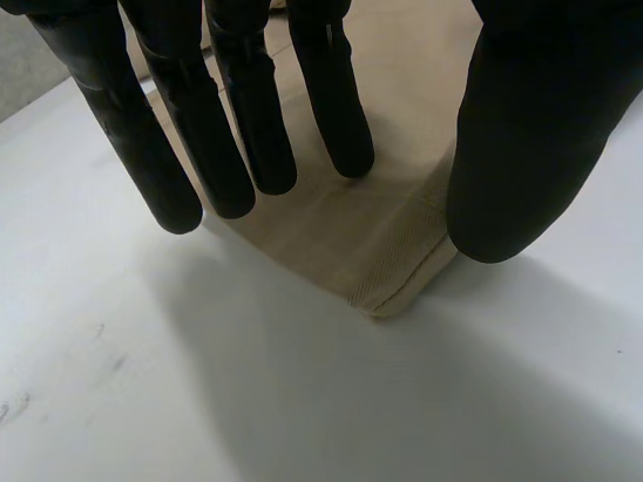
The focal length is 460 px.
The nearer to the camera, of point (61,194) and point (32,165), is point (61,194).
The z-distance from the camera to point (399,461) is 10.3 centimetres.
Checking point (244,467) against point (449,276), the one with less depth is point (244,467).
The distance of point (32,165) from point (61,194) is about 10.5 centimetres.
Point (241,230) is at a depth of 17.8 centimetres.
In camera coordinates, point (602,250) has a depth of 12.8 centimetres.
